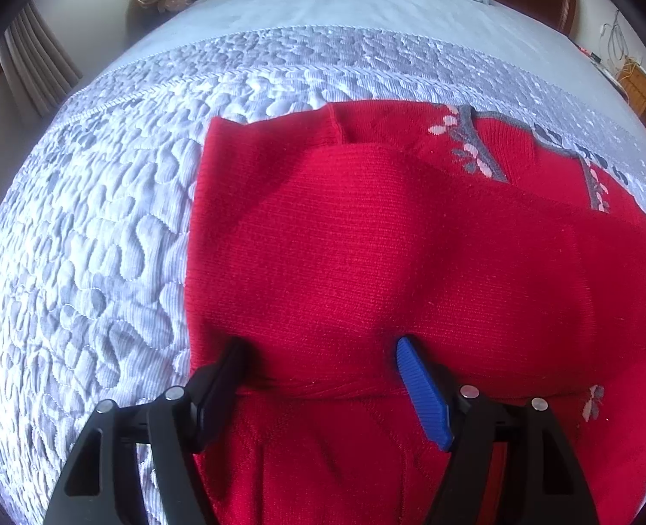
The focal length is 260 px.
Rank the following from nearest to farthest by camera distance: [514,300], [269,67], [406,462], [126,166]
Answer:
[406,462] → [514,300] → [126,166] → [269,67]

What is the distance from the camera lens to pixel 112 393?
0.298ft

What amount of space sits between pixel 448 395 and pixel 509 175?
6.27 inches

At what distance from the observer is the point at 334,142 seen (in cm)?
14.3

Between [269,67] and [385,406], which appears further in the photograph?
[269,67]

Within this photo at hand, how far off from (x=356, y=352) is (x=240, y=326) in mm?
49

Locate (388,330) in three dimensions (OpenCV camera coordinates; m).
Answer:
(0.027, 0.027, 0.102)

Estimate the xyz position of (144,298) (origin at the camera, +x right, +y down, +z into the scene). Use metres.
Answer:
(-0.093, 0.018, 0.114)

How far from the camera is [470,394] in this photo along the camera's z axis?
0.222 feet

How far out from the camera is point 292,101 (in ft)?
0.567

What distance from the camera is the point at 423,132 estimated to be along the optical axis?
6.17 inches

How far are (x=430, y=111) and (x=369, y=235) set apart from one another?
135 mm

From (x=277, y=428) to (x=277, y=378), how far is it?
0.071 feet

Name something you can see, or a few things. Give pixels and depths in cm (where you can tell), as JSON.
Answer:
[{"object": "grey floral neckline", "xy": [475, 151], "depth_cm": 15.1}, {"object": "quilted bedspread", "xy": [84, 236]}, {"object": "small red knit sweater", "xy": [364, 254], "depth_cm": 10.7}]

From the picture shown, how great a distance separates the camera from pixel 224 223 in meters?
0.113

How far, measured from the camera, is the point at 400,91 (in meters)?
0.184

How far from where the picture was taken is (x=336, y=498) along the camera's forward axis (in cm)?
7.2

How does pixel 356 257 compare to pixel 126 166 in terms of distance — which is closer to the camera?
pixel 356 257
